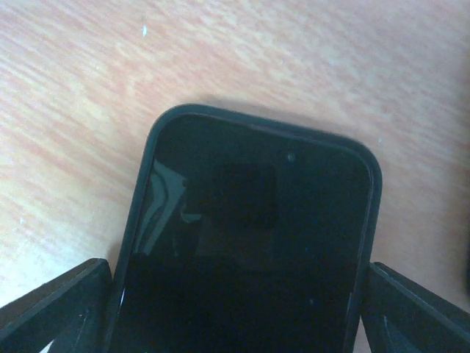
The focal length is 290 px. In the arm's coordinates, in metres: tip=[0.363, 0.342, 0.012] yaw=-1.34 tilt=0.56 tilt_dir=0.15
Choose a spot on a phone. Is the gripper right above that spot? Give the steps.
Phone: pixel (245, 253)
Going straight down, the gripper lands at: (234, 276)
Offset right in the image ≈ 0.003 m
Offset up in the image ≈ 0.009 m
Image right, in the arm's axes = (cos(yaw), sin(yaw)) = (cos(-1.34), sin(-1.34)) = (0.229, -0.973)
Image up, in the arm's axes = (-sin(yaw), cos(yaw)) = (0.973, 0.229)
Move = offset right · image right + offset up · image up = 0.003 · (0.229, -0.973) + 0.009 · (0.973, 0.229) = (0.009, -0.001) m
Target = tip + move = (0.363, 0.342) + (0.009, -0.001) = (0.372, 0.341) m
Distance to move = √(0.009² + (-0.001)²) = 0.009 m
Lined up (within 0.02 m)? 0.009 < 0.02, so yes
